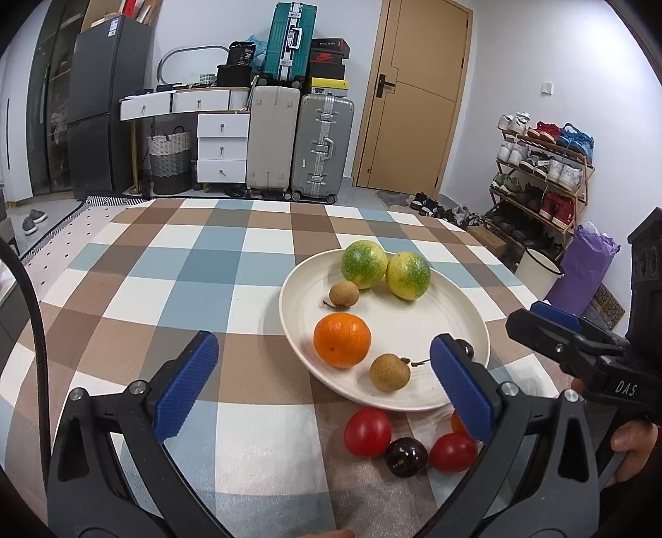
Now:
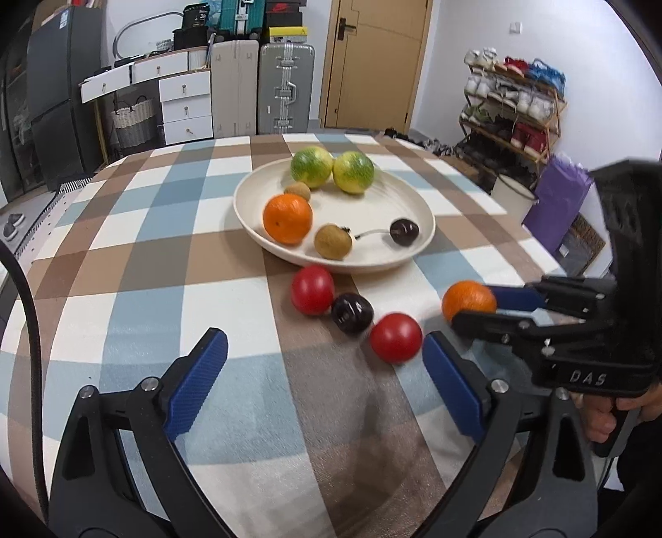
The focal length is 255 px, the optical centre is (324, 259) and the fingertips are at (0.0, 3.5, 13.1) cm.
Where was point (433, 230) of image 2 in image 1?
[488, 353]
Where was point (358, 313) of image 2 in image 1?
[414, 461]
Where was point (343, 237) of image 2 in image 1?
[403, 371]
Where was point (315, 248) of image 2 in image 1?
[370, 378]
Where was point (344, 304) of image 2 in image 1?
[400, 453]
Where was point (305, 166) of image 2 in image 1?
[359, 267]
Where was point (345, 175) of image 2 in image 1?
[401, 281]
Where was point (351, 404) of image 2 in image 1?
out of view
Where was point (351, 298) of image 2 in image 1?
[407, 444]
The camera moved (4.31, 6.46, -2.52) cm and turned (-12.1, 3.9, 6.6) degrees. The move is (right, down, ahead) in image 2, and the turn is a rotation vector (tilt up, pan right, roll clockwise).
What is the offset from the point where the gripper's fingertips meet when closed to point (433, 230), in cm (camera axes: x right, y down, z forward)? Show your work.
Match in image 1: (488, 353)
Lens distortion: too large to triangulate
Depth ≈ 26.1 cm
Right of the camera ≈ 12.1 cm
Down from the camera ≈ -3.3 cm
From the fingertips = (right, down, depth) - fingertips = (12.1, -3.3, 26.1) - (0.0, 3.5, 13.1) = (12.1, -6.8, 13.0) cm
Between the fingers? no
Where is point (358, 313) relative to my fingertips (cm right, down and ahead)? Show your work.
Match in image 1: (414, 461)
Lens distortion: too large to triangulate
Depth ≈ 18.5 cm
Right of the camera = (x - centre x) × depth / focal length = (358 - 324) × 18.5 / 255 = 2.5 cm
Down from the camera = (y - centre y) × depth / focal length = (313 - 259) × 18.5 / 255 = 3.9 cm
From the fingertips = (right, down, depth) - fingertips = (2.5, 3.9, 18.5) - (0.0, 3.5, 13.1) = (2.5, 0.4, 5.4) cm
Between the fingers? no
